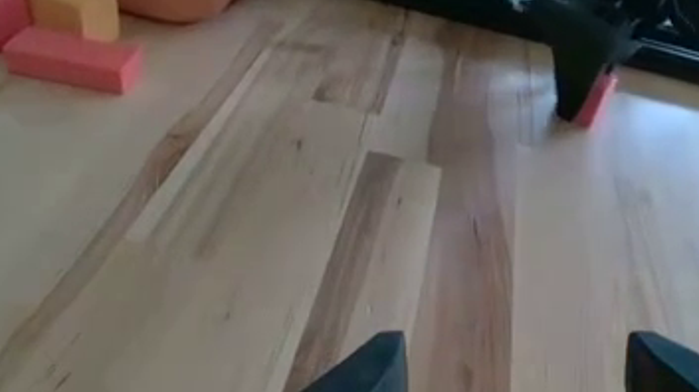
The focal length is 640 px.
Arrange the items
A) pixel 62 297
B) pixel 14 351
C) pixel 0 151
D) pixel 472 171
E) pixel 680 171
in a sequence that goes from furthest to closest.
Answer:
pixel 680 171 > pixel 472 171 > pixel 0 151 > pixel 62 297 > pixel 14 351

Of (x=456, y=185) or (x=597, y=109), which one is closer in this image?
(x=456, y=185)

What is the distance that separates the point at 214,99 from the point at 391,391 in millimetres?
330

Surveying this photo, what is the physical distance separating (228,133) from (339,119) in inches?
2.62

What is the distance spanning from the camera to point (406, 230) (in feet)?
1.071

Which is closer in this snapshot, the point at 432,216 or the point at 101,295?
the point at 101,295

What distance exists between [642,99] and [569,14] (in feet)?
0.601

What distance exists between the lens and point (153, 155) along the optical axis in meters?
0.349

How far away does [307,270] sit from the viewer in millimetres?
297

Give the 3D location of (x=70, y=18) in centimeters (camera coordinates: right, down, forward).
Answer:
(-15.4, -9.9, 40.7)

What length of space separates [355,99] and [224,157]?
4.09 inches

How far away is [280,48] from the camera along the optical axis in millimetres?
461

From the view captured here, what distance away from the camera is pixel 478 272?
0.308 m

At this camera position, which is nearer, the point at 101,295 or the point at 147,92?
the point at 101,295

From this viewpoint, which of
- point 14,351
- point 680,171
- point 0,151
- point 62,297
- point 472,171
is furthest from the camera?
point 680,171

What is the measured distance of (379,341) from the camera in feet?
0.334

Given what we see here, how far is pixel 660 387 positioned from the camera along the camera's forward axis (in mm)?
82

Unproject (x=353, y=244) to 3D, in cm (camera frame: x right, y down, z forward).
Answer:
(0.3, 2.4, 31.4)

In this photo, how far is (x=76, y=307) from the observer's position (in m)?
0.266

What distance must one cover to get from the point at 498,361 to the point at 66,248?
0.611 feet

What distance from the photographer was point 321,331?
26.9 centimetres

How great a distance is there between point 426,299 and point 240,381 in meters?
0.089

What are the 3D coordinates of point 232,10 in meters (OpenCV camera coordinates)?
(-0.080, -0.131, 0.496)
